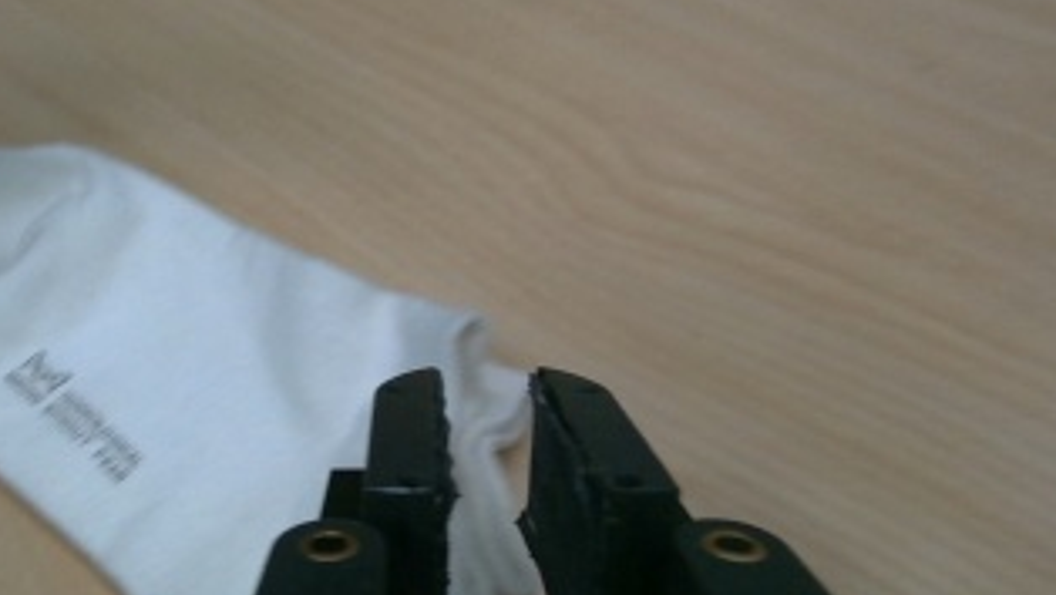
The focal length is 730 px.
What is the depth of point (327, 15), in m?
0.260
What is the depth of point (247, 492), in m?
0.152
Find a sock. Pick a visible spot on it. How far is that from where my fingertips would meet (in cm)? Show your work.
Where the fingertips would meet: pixel (480, 425), depth ≈ 11.2 cm
Sock: pixel (142, 358), depth ≈ 17.2 cm
Forward = object depth - fingertip depth = 17.2 - 11.2 = 6.0 cm
Right of the fingertips ≈ -7.5 cm
Down from the fingertips ≈ -1.2 cm
Total distance = sqrt(forward^2 + right^2 + down^2) = sqrt(6.0^2 + (-7.5)^2 + (-1.2)^2) = 9.7 cm
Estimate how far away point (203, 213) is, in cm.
19.0
